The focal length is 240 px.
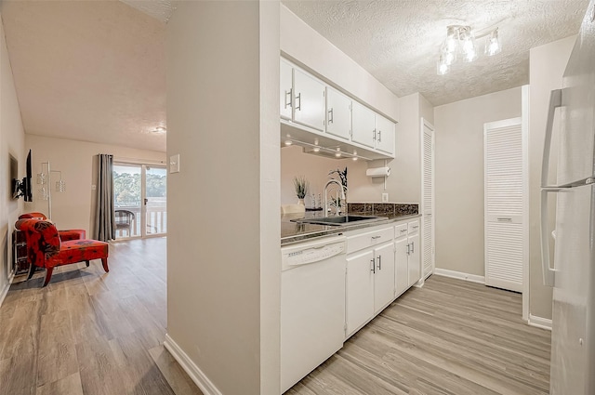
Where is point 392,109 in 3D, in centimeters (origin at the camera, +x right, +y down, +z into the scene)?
(120, -111, 298)

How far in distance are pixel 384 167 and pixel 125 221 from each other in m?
6.46

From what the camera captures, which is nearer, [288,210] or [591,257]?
[591,257]

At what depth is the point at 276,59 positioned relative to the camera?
1.07 meters

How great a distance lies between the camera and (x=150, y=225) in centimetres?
664

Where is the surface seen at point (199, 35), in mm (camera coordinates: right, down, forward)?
(-568, -937, 1371)

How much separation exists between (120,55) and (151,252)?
12.1 ft

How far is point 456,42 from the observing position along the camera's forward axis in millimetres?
1865

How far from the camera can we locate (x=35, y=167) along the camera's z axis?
487cm

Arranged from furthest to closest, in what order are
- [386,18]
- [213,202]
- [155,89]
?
[155,89]
[386,18]
[213,202]

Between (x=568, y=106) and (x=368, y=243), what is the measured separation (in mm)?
1342

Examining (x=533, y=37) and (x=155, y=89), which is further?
(x=155, y=89)

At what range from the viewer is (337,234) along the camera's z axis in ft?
5.29

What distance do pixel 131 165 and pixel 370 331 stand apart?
6892 millimetres

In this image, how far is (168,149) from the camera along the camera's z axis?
1739 mm

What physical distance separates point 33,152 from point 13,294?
3.72 metres

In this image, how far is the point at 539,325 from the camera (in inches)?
80.2

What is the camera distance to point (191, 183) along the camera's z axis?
1457mm

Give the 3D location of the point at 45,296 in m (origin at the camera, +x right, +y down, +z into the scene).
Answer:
(-2.78, 1.08, 2.60)

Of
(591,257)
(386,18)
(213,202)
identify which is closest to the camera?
(591,257)

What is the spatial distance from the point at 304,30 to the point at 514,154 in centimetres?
278

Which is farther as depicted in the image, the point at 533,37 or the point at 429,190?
the point at 429,190

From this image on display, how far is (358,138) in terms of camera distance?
2443mm
